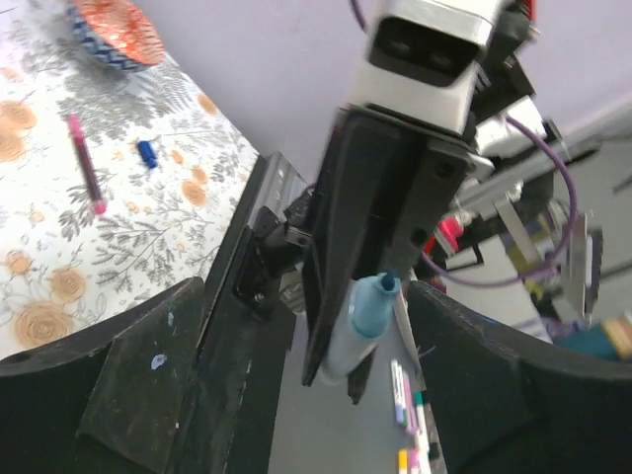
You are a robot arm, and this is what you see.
What's the depth to pixel (172, 338)? Report lengths in inches. Leave out the unit.
4.6
what is distance of pixel (502, 316) to the camera
Report lengths in inches. Leave out the unit.
98.3
how far pixel (81, 52) from pixel (172, 338)
Report lengths in inches. Leave out the unit.
19.2
How much more distant than pixel (105, 295) is pixel (616, 284)? Report lengths in inches. Leave out the unit.
72.7
Could you estimate how far pixel (90, 277) is from the camera? Report lengths in inches. Leave out the unit.
13.3
Give an estimate of the distance between pixel (616, 284) and pixel (502, 316). Report lengths in inches. Leave out the unit.
25.2
